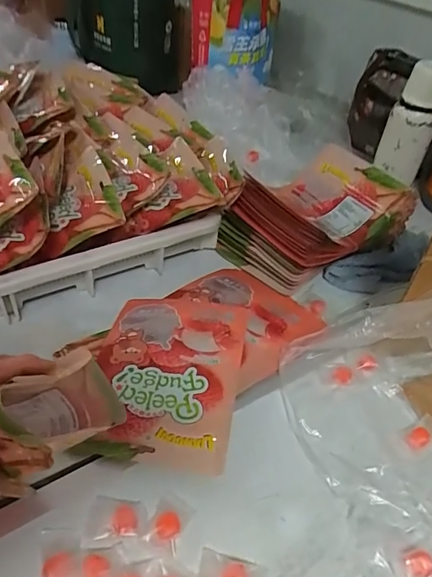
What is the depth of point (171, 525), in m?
0.38
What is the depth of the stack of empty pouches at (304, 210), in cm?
64.1
